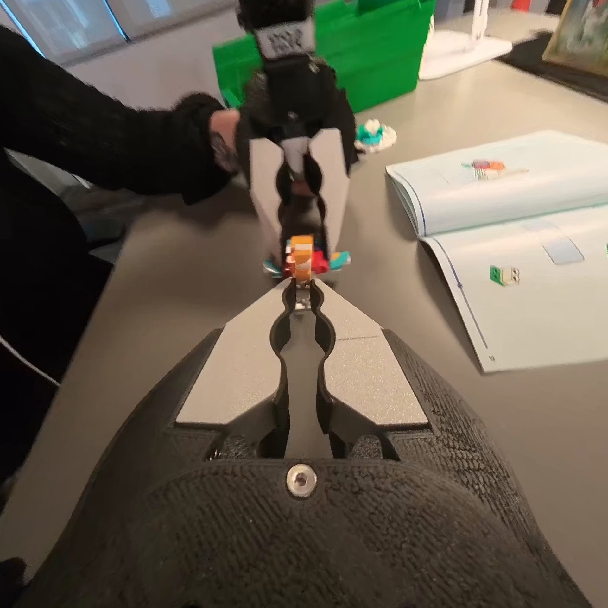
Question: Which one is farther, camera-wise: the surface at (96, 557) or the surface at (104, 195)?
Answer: The surface at (104, 195)

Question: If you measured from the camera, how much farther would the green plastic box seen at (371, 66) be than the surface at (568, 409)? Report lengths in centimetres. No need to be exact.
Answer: About 22 cm

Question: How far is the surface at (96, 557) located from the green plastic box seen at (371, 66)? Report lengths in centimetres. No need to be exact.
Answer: About 50 cm

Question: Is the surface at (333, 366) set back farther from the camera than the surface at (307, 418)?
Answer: No

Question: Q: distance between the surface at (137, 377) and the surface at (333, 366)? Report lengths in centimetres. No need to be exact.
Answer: About 19 cm

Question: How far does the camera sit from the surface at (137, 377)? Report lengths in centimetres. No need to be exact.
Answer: About 20 cm

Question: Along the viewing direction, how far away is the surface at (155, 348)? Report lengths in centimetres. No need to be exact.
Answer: About 21 cm

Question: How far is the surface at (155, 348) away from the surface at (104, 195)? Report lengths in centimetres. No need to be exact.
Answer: About 282 cm

